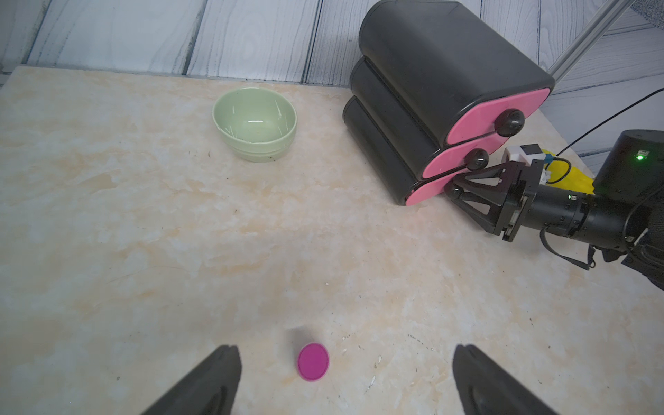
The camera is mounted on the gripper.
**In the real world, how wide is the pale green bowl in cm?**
10.8 cm

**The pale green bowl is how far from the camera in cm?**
36.0 cm

